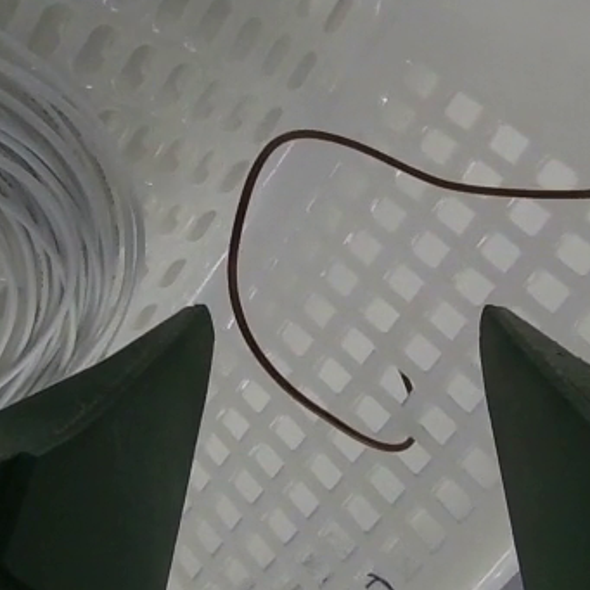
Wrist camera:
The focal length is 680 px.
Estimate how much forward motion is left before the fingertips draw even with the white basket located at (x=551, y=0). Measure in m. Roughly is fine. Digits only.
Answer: 0.04
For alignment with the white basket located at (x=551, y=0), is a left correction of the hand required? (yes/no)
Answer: no
